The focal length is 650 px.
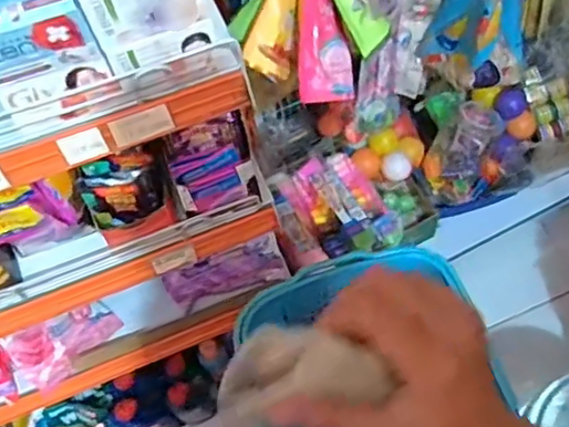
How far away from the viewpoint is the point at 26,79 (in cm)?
53.8

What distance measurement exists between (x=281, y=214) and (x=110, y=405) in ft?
1.50

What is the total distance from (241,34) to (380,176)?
638mm

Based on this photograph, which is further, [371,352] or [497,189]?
[497,189]

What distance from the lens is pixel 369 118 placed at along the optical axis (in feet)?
3.08

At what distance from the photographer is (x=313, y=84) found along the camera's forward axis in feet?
2.44

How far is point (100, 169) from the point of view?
73.8 cm

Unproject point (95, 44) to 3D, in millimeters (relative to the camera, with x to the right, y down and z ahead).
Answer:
(-149, -135, 533)

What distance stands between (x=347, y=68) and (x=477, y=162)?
0.66m

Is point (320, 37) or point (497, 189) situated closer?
point (320, 37)

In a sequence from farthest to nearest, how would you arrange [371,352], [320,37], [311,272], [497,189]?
[497,189]
[311,272]
[320,37]
[371,352]

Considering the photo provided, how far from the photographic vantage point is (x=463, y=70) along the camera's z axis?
46.75 inches

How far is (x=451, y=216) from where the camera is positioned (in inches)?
52.13

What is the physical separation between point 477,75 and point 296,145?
0.38m

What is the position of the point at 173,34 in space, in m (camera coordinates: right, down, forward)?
(-0.090, -0.148, 0.547)

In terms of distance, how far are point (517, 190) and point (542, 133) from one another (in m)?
0.15

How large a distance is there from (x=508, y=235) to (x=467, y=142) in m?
0.23

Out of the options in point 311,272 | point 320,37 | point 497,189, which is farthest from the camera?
point 497,189

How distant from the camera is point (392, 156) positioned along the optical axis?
1307 mm

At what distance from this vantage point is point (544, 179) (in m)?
1.27

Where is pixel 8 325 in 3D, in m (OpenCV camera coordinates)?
(-0.404, 0.167, 0.990)

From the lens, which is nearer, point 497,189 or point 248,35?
point 248,35

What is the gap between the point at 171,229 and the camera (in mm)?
780
